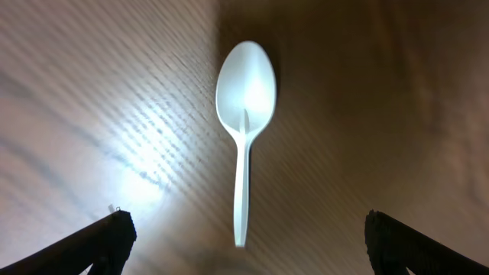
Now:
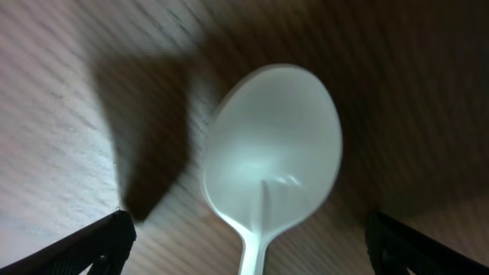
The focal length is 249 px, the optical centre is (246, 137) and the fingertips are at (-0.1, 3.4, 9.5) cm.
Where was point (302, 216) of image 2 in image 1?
[264, 124]
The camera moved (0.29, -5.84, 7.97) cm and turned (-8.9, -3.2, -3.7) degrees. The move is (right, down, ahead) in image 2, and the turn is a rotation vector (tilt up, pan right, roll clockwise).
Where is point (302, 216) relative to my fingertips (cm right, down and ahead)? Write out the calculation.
Same point in image 1: (264, 124)
Lens distortion: small
Corrected for the turn = (264, 124) rotated by (8.9, 3.2, 3.7) degrees = (281, 86)
Disparity in y = 86 - 216 = -130 px
Pixels from centre = 86 - 137 = -51 px
Depth = (focal length * move down - pixels from centre * move ahead) / disparity = (249 * (-5.84) - (-51) * 7.97) / (-130) = (-1454.16 - (-406.47)) / (-130) = -1047.69 / (-130) = 8.1 cm
Right of the camera = (x - centre x) * depth / focal length = (302 - 246) * 8.1 / 249 = 1.8 cm
Down from the camera = (y - centre y) * depth / focal length = (216 - 137) * 8.1 / 249 = 2.6 cm
From the fingertips = (right, down, depth) - fingertips = (1.8, 2.6, 8.1) - (-0.1, 3.4, 9.5) = (1.9, -0.8, -1.4) cm
Between the fingers? maybe
